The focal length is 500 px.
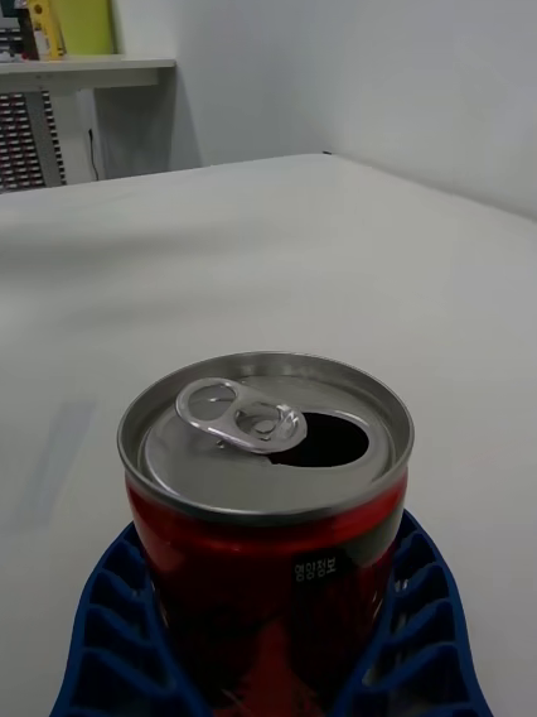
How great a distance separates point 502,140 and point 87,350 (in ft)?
1.619

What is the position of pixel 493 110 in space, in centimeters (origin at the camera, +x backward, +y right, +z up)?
(-53.7, 24.8, 27.3)

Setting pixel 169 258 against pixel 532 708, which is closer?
pixel 532 708

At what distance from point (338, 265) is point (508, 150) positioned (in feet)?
0.909

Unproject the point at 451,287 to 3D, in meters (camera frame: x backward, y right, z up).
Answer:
(-0.384, 0.142, 0.055)

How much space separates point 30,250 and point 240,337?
0.258 m

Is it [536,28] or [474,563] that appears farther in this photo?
[536,28]

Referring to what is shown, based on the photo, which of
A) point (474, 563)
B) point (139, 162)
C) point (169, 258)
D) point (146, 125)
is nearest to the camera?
point (474, 563)

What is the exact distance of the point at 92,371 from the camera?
293 millimetres

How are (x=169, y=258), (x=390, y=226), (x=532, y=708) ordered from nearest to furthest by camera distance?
1. (x=532, y=708)
2. (x=169, y=258)
3. (x=390, y=226)

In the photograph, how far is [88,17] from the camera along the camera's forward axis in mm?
1706

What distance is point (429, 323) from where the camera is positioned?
33.6cm

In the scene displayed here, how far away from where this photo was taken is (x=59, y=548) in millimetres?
191

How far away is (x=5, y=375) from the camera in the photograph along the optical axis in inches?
11.40

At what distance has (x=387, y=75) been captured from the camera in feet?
2.168

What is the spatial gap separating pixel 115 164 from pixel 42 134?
464 mm

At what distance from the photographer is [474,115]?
0.559 metres

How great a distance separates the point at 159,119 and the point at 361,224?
1.312 meters

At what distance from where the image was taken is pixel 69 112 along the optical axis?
1360 mm

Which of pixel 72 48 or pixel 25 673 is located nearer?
pixel 25 673

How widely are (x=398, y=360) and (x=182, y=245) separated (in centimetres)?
25.3

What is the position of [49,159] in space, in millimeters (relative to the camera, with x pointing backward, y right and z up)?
(-2497, -1121, 1019)

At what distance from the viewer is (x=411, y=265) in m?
0.420
